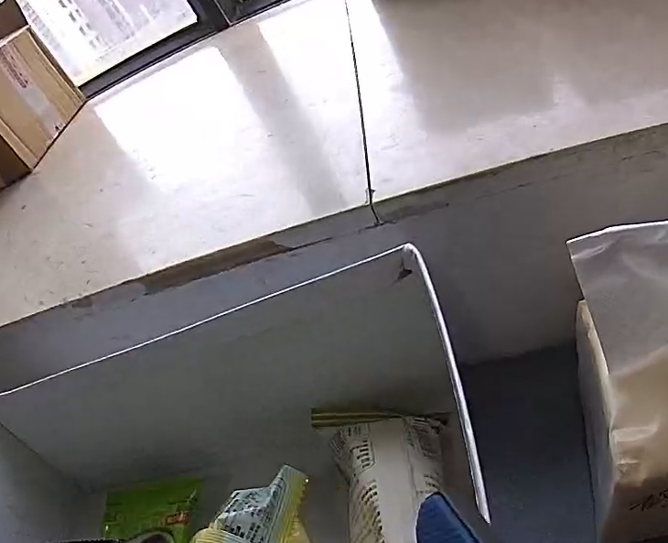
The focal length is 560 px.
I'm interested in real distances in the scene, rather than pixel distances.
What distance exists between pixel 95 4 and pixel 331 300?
2.342 feet

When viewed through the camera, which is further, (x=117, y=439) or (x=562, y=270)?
(x=117, y=439)

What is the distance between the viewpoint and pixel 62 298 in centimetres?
33.4

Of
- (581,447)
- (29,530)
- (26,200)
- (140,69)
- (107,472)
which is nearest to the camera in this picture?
(581,447)

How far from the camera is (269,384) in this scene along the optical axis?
0.294 meters

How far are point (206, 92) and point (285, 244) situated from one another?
29.8 centimetres

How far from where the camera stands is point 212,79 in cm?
55.0

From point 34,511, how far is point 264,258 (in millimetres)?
232

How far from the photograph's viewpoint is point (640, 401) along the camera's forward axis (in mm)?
197

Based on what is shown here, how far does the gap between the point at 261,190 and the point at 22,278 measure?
0.691 feet

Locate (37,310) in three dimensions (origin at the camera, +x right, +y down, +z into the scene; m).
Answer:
(-0.196, 0.024, 0.337)

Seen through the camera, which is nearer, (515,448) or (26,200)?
(515,448)

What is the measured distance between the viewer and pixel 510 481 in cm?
27.5

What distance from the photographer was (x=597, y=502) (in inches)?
9.12

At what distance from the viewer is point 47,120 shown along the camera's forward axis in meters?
0.677

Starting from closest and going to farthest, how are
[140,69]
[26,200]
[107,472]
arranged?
[107,472] → [26,200] → [140,69]

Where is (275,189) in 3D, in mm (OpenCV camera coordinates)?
(-32, -48, 323)

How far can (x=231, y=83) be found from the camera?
0.513m

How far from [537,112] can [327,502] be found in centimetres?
23.9

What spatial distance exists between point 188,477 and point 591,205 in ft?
0.944

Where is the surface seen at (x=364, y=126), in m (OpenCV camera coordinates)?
(0.022, -0.088, 0.338)

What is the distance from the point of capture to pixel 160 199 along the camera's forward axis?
0.380 meters

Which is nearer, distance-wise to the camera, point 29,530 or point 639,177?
point 639,177
